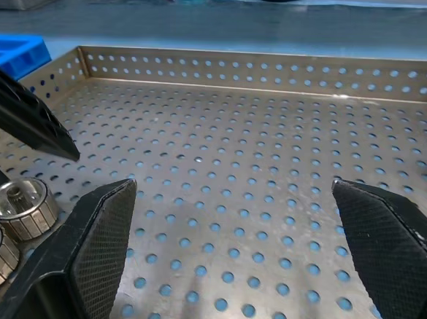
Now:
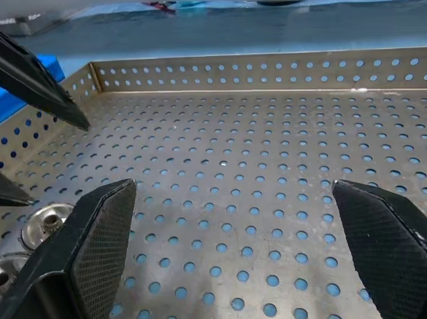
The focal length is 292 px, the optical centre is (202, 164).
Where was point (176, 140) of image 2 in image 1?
[157, 134]
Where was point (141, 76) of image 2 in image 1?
[129, 64]
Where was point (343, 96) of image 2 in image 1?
[324, 101]
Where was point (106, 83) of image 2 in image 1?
[94, 68]
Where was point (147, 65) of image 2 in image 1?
[135, 55]
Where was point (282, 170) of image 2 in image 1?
[254, 171]
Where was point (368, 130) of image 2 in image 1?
[342, 138]
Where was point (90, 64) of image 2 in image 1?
[79, 48]
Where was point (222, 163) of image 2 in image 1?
[198, 159]
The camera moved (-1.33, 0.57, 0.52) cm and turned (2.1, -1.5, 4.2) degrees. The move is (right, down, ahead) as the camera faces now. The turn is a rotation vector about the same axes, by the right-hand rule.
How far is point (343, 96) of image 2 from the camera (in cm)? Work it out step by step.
In image 1: (324, 101)
Lens distortion: small
Corrected for the turn = (324, 101) rotated by (-2.1, 1.5, -4.2) degrees = (327, 102)
Shift in x = 327 - 343 = -16 px
Pixels from centre = 327 - 202 = 125 px
Depth = (focal length * move right - pixels from centre * move ahead) / shift = (292 * (-1.33) - 125 * 0.52) / (-16) = (-388.36 - 65) / (-16) = -453.36 / (-16) = 28.3 cm
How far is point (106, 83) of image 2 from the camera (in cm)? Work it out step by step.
In image 1: (94, 68)
Lens distortion: small
Corrected for the turn = (94, 68) rotated by (-2.1, 1.5, -4.2) degrees = (98, 88)
Shift in x = 98 - 106 = -8 px, too small to triangulate
Depth: about 35.4 cm
